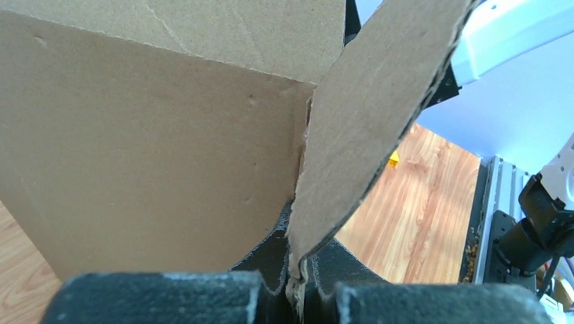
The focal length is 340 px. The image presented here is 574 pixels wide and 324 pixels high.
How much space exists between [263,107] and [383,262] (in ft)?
1.231

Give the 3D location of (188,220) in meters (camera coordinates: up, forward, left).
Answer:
(-0.030, 0.172, 0.049)

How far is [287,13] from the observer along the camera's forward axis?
0.350 feet

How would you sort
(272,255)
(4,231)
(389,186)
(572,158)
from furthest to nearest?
(389,186) → (572,158) → (4,231) → (272,255)

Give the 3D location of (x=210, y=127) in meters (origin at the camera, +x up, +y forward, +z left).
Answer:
(0.013, 0.127, 0.028)

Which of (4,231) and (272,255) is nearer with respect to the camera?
(272,255)

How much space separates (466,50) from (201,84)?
25.0 cm

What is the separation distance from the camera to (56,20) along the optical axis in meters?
0.116

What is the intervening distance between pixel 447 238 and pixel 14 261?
0.526 meters

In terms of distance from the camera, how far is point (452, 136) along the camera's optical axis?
0.766m

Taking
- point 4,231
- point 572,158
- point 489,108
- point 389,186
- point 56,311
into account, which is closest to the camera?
point 56,311

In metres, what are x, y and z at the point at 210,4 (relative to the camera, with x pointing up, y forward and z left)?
(0.050, 0.110, 0.024)

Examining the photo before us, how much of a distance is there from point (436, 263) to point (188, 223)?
39.5 centimetres

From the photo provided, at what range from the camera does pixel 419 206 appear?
0.533 meters

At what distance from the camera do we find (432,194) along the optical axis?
56.5cm

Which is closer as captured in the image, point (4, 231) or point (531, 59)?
point (4, 231)

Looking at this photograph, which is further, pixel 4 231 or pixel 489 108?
pixel 489 108

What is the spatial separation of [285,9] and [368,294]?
3.80 inches

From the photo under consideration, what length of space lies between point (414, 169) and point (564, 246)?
24.9 centimetres

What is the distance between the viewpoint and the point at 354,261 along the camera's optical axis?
0.086 metres

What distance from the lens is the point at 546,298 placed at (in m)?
0.457

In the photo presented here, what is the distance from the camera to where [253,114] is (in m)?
0.118

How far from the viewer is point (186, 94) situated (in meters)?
0.121
